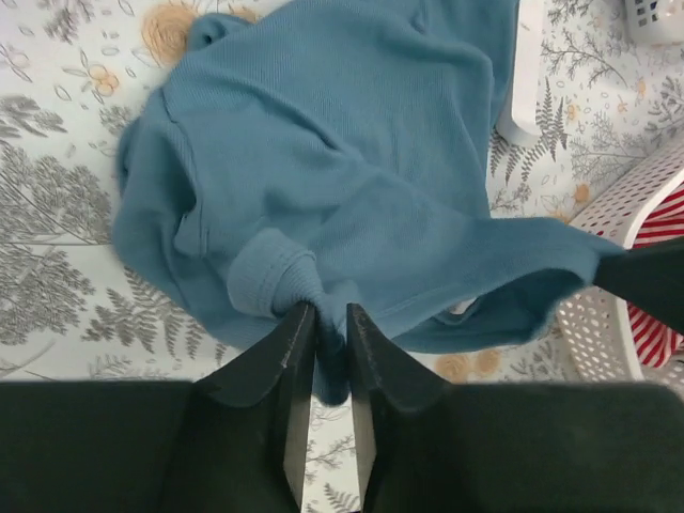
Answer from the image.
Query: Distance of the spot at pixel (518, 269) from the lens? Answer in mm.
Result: About 250 mm
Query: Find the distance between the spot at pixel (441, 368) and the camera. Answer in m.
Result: About 0.361 m
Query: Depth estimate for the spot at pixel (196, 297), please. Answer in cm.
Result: About 26.0 cm
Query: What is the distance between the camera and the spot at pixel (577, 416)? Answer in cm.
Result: About 3.2 cm
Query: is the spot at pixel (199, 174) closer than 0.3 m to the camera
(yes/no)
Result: Yes
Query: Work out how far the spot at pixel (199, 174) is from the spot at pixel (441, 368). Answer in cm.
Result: About 26.0 cm
